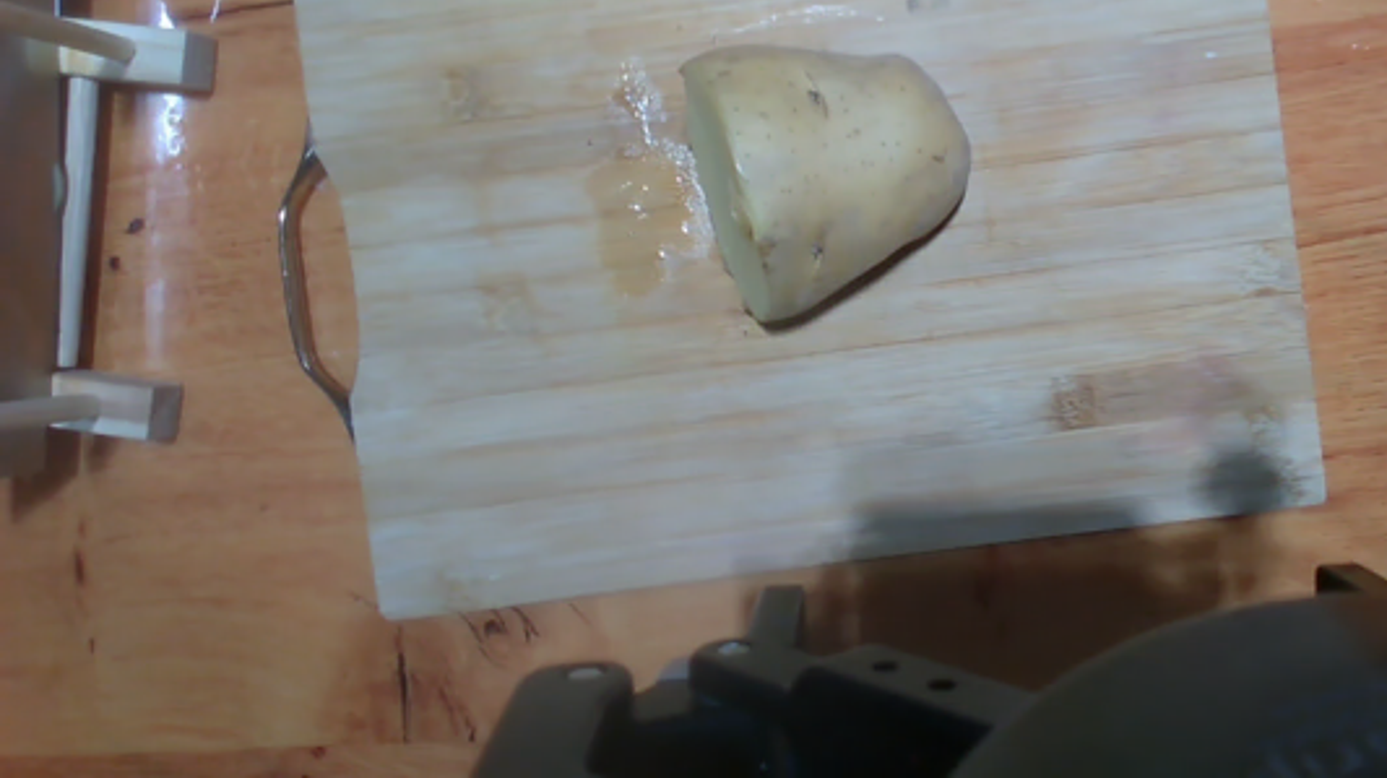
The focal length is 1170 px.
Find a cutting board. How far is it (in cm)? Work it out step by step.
Location: (1050, 386)
Edge pixels: (355, 271), (1282, 154)
Span in the image = sqrt((1282 - 355)^2 + (271 - 154)^2) = 934 px
Actual span: about 32.4 cm
Distance = focal length * actual span / span in the image = 1170 * 32.4 / 934 = 40.6 cm
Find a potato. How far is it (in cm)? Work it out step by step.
Location: (828, 144)
Edge pixels: (706, 198), (955, 122)
Span in the image = sqrt((955 - 706)^2 + (198 - 122)^2) = 260 px
Actual span: about 8.2 cm
Distance = focal length * actual span / span in the image = 1170 * 8.2 / 260 = 36.9 cm
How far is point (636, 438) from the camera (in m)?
0.412
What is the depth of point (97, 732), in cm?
43.2
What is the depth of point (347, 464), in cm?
42.8
